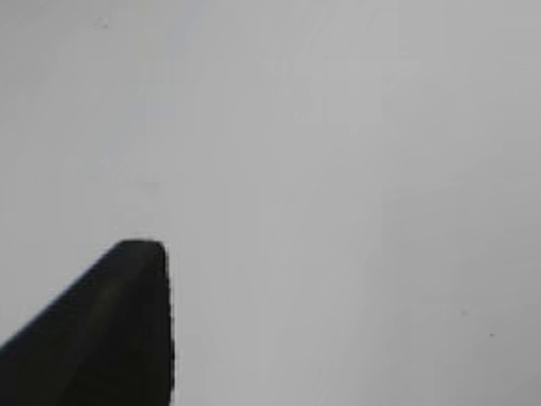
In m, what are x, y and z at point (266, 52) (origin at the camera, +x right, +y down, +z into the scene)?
(-0.002, -0.068, 0.419)

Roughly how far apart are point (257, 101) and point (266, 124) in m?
0.013

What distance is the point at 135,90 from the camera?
1.367 ft

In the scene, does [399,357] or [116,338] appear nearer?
[116,338]

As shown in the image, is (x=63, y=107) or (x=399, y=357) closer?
(x=399, y=357)

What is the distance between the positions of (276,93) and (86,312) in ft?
1.024

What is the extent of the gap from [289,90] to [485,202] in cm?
10.0

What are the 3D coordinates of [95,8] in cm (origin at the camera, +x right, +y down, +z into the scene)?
(-8.1, -9.1, 44.4)

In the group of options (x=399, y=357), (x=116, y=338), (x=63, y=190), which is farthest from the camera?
(x=63, y=190)

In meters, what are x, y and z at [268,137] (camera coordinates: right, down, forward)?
(-0.001, -0.028, 0.396)

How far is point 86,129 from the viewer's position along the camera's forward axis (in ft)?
1.343

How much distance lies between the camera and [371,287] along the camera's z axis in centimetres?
35.7

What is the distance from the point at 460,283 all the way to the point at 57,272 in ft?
0.507

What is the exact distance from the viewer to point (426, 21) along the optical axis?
0.417 m

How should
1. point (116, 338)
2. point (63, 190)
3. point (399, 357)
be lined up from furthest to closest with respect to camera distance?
1. point (63, 190)
2. point (399, 357)
3. point (116, 338)

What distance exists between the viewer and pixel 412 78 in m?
0.402

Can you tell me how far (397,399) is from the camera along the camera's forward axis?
33.4cm

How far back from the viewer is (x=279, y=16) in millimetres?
428

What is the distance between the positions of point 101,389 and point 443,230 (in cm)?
27.9

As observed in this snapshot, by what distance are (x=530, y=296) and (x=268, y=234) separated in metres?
0.104

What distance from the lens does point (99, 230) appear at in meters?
0.384

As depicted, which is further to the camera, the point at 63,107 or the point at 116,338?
the point at 63,107

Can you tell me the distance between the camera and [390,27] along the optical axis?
1.370 ft
